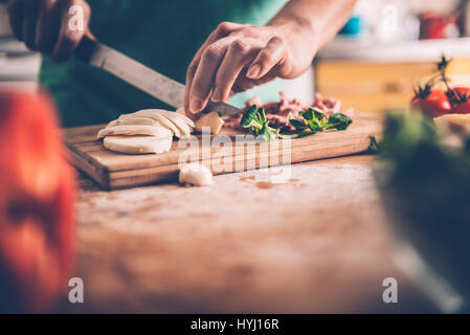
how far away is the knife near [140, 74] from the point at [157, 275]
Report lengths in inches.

~16.0 inches

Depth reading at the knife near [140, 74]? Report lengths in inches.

~34.6 inches

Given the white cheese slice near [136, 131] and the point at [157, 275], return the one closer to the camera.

The point at [157, 275]

